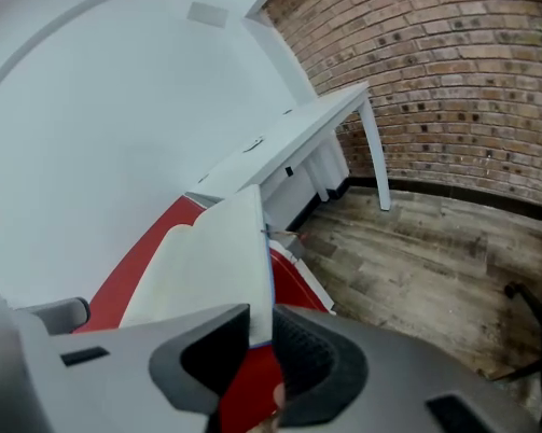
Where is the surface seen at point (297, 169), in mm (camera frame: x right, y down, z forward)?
(203, -350, 1188)

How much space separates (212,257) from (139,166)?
76.4 centimetres

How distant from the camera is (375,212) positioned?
1.014 metres

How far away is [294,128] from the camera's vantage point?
44.8cm

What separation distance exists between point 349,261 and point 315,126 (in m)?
0.770

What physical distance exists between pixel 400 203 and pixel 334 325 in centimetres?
123.1

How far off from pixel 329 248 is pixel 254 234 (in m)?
0.965

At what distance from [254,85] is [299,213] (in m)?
0.950

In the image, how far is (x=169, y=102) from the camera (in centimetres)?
62.8

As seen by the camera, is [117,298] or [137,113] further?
[137,113]

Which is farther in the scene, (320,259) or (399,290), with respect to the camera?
(320,259)

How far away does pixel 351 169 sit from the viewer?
1.236 m

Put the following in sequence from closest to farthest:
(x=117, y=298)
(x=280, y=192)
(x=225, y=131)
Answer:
(x=117, y=298) → (x=225, y=131) → (x=280, y=192)

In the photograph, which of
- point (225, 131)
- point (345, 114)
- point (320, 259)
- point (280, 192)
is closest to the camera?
point (345, 114)

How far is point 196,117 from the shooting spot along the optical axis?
71.9cm

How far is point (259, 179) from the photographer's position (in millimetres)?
323

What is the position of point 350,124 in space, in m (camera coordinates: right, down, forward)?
(0.541, -0.621, 0.970)

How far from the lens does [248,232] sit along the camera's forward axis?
163 millimetres

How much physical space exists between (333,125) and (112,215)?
3.249 ft

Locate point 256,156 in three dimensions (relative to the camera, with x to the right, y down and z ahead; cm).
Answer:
(-3.7, -16.3, 42.6)

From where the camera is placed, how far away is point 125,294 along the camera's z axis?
0.923 ft

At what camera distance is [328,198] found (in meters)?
1.344

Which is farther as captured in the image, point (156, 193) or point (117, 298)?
point (156, 193)
